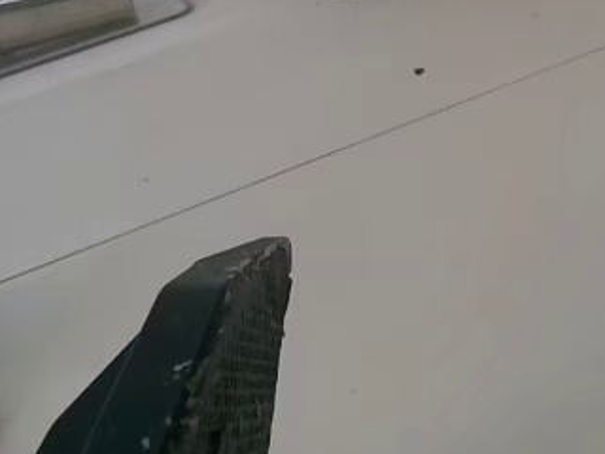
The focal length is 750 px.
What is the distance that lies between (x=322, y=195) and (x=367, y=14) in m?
0.166

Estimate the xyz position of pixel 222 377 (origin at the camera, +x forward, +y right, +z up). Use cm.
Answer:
(7.5, -0.8, -1.5)

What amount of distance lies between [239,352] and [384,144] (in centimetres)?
21.3

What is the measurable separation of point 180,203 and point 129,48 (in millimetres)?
183

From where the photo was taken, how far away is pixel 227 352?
7.7 centimetres

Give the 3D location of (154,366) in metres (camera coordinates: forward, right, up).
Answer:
(0.071, -0.013, -0.013)

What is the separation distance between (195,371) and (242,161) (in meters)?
0.236

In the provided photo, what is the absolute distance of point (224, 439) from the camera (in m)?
0.075

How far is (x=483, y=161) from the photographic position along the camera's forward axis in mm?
259

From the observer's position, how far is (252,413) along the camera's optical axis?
8.5cm

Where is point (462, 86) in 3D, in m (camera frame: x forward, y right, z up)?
(0.305, 0.067, 0.059)

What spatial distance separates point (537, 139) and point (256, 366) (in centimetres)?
20.0

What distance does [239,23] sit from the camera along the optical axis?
1.415ft

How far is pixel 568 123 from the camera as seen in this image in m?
0.263

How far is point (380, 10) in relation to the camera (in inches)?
15.62

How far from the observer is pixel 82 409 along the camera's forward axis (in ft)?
0.229

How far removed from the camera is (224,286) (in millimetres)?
84

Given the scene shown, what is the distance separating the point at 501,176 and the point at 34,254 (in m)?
0.170

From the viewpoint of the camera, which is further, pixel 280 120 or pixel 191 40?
pixel 191 40
